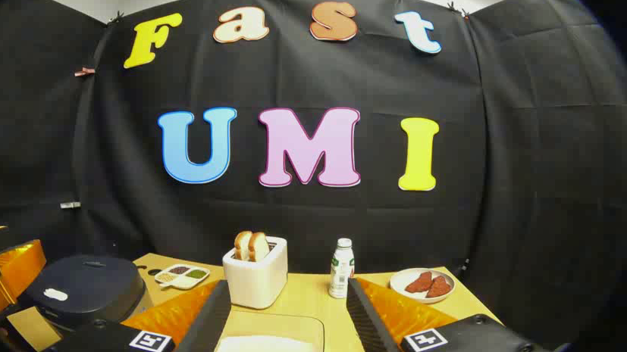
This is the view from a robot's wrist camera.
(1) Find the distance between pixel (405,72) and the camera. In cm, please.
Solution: 90.4 cm.
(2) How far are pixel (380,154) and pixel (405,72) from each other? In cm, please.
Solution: 43.2 cm.
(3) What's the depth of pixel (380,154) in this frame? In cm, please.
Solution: 90.9 cm.
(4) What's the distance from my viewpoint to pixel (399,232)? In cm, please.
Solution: 92.3 cm.
